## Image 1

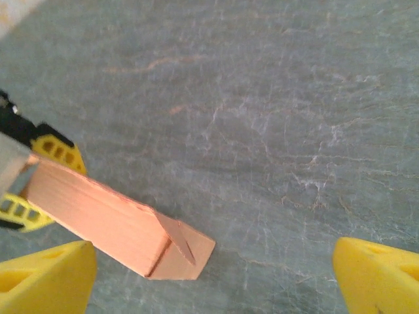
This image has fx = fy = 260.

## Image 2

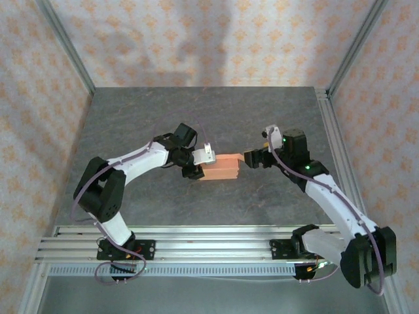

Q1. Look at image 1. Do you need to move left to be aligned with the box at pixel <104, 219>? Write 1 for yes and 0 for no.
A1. 1

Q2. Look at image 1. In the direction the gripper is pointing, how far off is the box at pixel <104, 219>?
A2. 77 millimeters

